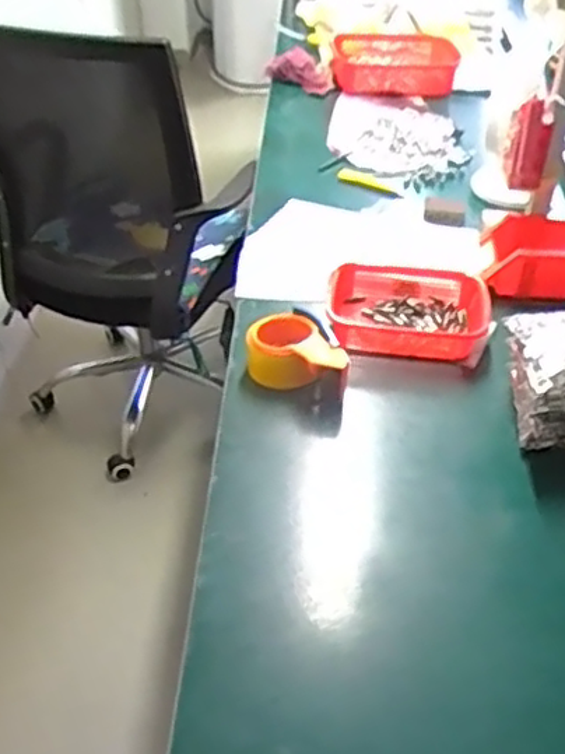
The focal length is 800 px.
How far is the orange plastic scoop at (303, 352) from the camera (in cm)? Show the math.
Opposite edges: (245, 358), (349, 358)
Physical size ≈ 13.0 cm
Apparent size = 349 − 245 = 104 px
Distance = focal length × physical size / apparent size = 800 × 13.0 / 104 = 100.0 cm
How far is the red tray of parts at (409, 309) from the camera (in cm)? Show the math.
Opposite edges: (326, 303), (491, 323)
Physical size ≈ 23.2 cm
Apparent size = √((491 − 326)² + (323 − 303)²) = 166 px
Distance = focal length × physical size / apparent size = 800 × 23.2 / 166 = 111.8 cm
